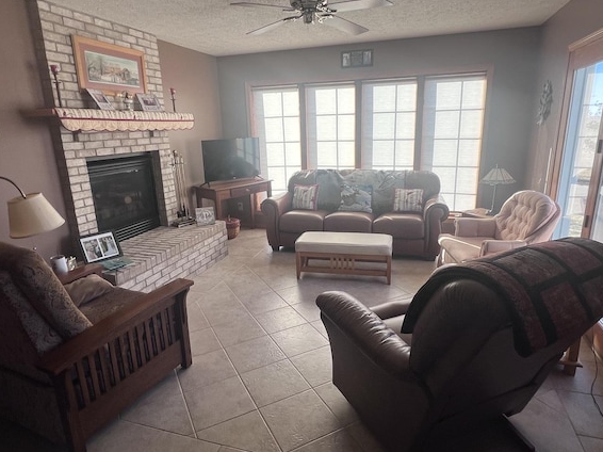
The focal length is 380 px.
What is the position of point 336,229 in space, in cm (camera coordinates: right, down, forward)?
(40, 4, 440)

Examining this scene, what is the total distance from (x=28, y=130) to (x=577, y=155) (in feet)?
14.6

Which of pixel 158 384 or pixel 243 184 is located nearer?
pixel 158 384

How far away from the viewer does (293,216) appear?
14.8 feet

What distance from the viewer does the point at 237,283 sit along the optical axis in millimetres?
3763

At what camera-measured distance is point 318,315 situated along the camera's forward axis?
3.07 meters

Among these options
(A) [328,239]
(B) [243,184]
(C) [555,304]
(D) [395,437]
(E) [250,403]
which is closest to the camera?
(C) [555,304]

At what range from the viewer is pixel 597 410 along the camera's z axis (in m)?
1.95

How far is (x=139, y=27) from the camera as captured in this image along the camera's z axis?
3834 mm

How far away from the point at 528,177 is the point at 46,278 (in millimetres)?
4820

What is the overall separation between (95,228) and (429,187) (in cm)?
365

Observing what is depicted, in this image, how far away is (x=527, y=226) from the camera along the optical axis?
3.07m

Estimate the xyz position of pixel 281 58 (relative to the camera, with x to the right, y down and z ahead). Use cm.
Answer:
(-27, -233, 528)

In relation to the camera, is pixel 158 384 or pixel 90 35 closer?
pixel 158 384

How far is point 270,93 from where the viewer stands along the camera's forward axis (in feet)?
18.2

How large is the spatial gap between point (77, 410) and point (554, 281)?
6.43 feet

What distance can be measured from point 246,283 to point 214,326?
864mm

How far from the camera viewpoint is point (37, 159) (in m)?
3.10

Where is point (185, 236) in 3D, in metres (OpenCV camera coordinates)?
(-1.22, 0.11, 4.03)

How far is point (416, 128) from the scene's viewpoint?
5.02m

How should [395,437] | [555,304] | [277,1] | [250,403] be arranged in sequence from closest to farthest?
1. [555,304]
2. [395,437]
3. [250,403]
4. [277,1]

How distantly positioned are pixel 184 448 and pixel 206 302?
1.62 meters

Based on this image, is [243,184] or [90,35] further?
[243,184]
